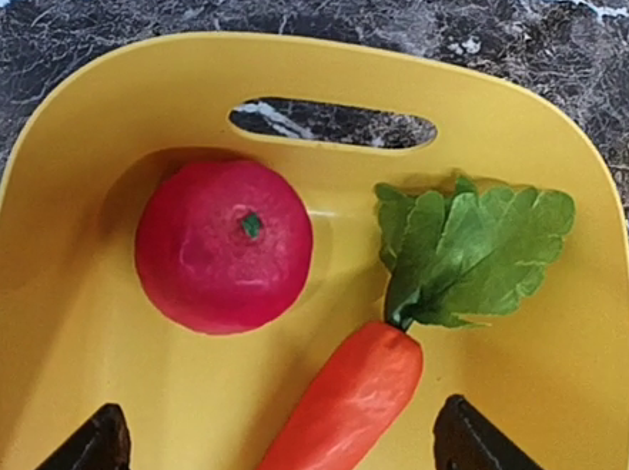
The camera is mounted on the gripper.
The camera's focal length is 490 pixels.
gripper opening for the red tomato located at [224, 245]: 6.7 cm.
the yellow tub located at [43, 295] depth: 15.0 cm.
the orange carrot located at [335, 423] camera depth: 18.4 cm.
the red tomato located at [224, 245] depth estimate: 17.0 cm.
